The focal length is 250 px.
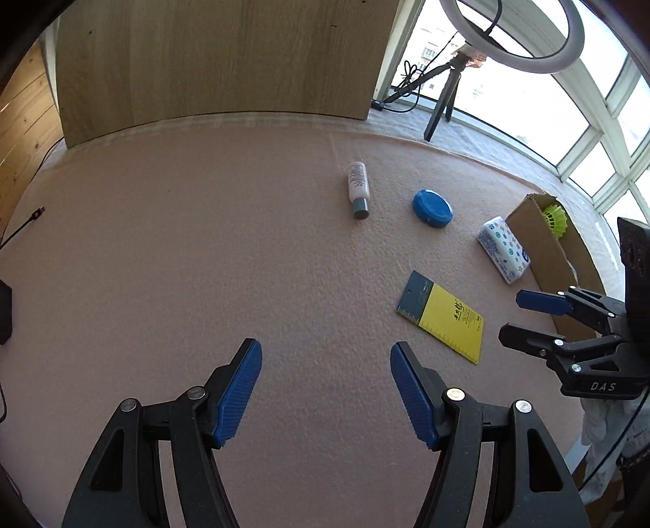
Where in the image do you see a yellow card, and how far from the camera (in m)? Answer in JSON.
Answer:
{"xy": [442, 317], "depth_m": 0.207}

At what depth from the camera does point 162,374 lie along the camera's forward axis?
0.14 m

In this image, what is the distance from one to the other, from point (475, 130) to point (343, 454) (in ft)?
2.39

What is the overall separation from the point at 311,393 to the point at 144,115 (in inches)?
17.20

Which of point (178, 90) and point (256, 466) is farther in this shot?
point (178, 90)

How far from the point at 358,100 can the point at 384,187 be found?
0.18 meters

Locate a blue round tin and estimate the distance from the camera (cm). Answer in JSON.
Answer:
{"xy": [432, 202], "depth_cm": 25.8}

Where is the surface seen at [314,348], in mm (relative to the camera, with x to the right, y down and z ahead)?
(-9, 51, 174)

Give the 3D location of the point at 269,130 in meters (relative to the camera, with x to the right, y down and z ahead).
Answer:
(-0.075, -0.195, 0.285)

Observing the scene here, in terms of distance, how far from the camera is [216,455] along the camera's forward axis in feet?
0.41

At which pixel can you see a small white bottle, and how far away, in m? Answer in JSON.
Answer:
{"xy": [358, 187], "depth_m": 0.235}

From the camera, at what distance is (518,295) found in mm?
189

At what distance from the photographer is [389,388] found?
0.17m

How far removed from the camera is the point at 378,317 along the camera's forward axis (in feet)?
0.64

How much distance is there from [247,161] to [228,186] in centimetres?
4.5

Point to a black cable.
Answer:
(24, 223)

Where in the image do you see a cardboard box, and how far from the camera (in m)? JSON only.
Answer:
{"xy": [540, 240], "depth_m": 0.249}

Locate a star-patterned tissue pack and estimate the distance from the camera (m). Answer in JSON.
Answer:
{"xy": [504, 249], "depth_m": 0.236}

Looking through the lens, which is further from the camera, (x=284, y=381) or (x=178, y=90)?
(x=178, y=90)

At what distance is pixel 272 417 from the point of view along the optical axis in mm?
146

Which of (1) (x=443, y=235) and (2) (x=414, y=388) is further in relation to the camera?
(1) (x=443, y=235)

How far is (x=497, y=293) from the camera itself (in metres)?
0.24

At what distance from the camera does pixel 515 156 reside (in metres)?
0.52
